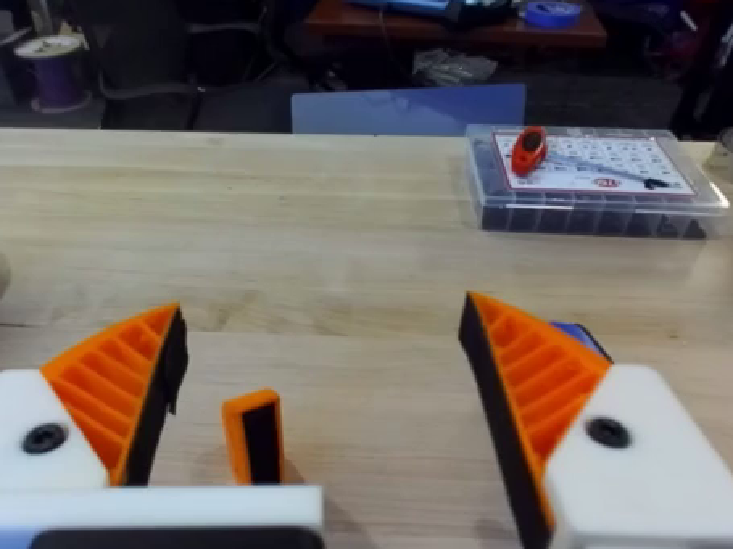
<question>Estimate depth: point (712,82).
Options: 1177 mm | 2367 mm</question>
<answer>2367 mm</answer>
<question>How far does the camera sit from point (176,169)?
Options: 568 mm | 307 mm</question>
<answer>568 mm</answer>
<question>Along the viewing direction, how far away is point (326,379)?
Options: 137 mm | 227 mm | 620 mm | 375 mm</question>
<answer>375 mm</answer>
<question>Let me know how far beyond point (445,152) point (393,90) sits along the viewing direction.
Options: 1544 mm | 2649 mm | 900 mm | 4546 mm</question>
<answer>900 mm</answer>
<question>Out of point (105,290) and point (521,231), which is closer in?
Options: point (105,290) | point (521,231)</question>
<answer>point (105,290)</answer>
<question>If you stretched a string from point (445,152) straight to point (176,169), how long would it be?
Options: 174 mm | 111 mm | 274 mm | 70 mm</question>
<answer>274 mm</answer>
